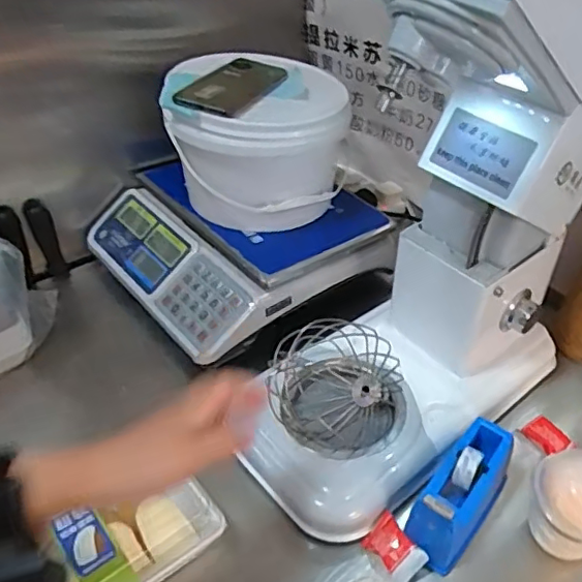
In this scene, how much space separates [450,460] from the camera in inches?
22.30

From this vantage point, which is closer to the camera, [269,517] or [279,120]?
[269,517]

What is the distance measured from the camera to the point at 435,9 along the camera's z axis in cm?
40.8

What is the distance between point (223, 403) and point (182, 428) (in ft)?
0.118

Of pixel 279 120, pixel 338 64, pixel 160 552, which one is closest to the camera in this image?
pixel 160 552

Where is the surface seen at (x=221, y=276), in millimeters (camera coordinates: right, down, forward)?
(-84, -18, 758)

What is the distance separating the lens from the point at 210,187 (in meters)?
0.763

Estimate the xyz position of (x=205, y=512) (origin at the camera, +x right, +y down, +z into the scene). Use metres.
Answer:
(-0.079, 0.211, 0.564)

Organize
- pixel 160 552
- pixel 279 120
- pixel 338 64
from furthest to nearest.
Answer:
pixel 338 64 > pixel 279 120 > pixel 160 552

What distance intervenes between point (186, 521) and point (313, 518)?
12.4cm

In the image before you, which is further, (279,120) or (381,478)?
(279,120)

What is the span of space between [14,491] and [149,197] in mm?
574

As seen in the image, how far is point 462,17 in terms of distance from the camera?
402 millimetres

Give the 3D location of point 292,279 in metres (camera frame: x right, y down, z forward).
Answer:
(0.005, -0.014, 0.733)

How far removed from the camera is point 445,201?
0.676m

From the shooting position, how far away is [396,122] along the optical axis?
94.6 cm

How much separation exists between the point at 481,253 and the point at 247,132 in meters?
0.301

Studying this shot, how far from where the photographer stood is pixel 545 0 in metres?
0.468

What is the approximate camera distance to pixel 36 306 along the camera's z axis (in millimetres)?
826

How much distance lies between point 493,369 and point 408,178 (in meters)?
0.432

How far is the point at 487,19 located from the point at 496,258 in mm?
288

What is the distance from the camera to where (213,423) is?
0.427m

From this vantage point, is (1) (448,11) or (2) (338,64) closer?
(1) (448,11)
